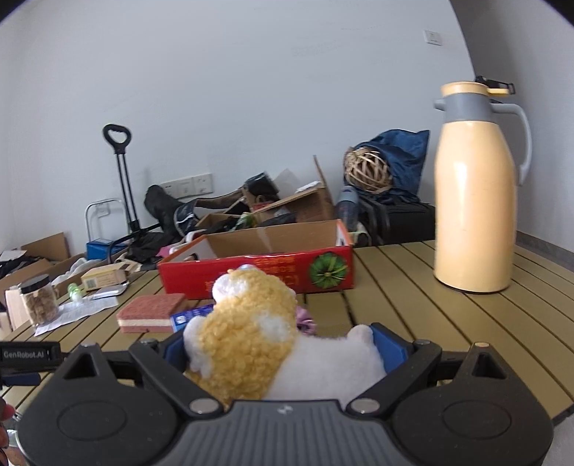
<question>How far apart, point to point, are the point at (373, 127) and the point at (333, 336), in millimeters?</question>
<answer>1081 millimeters.</answer>
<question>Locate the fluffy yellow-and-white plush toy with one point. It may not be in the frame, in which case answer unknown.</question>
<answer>(248, 327)</answer>
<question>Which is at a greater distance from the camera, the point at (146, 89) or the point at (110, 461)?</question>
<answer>The point at (146, 89).</answer>
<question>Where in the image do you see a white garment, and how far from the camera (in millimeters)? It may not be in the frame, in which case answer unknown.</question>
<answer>unknown</answer>
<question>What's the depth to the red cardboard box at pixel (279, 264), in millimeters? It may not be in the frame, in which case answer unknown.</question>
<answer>416 millimeters.</answer>
